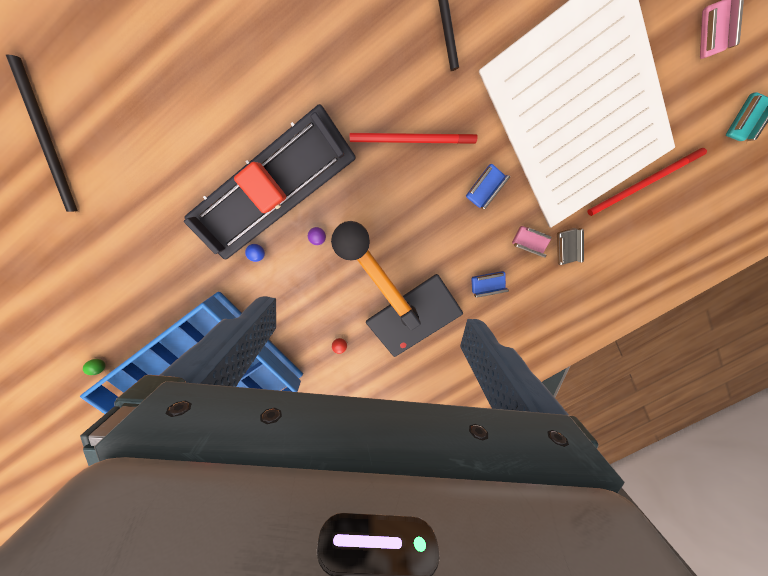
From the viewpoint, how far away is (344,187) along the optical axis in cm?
35.3

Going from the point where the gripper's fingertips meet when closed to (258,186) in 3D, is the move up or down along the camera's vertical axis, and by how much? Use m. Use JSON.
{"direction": "up", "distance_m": 0.133}

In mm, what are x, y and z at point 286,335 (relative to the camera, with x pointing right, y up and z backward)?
(-150, -73, -421)

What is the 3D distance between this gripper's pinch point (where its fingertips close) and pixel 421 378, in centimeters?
33.9

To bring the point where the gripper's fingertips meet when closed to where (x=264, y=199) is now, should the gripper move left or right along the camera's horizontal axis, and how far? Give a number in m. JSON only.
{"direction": "left", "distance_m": 0.128}

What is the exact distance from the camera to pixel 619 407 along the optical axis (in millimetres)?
1549

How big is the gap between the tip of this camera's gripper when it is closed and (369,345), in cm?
28.4

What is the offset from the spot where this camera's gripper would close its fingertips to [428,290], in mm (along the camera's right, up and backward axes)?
(72, 17, -235)

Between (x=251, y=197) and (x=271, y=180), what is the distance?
0.097 feet

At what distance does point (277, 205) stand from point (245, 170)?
47mm

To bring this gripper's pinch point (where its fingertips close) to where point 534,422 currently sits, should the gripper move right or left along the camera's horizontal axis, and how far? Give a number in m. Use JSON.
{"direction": "right", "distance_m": 0.047}

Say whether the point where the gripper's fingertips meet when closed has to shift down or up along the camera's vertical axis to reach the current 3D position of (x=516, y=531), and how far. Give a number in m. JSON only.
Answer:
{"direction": "down", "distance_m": 0.022}

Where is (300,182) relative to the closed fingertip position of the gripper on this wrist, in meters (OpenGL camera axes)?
(-0.096, 0.150, -0.174)

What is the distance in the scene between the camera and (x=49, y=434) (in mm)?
456

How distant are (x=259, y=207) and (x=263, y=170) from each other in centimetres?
4.0

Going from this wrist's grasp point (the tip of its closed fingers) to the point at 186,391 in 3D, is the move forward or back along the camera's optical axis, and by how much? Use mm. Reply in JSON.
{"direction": "back", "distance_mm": 95}

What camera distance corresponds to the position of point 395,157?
34.4 cm

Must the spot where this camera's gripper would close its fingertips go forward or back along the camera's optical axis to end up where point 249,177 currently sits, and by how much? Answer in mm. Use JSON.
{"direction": "forward", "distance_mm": 137}

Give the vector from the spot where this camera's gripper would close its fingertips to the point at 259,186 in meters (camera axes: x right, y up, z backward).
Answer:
(-0.131, 0.133, -0.141)

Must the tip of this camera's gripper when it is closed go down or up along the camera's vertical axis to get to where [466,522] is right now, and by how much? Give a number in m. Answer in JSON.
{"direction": "down", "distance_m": 0.020}
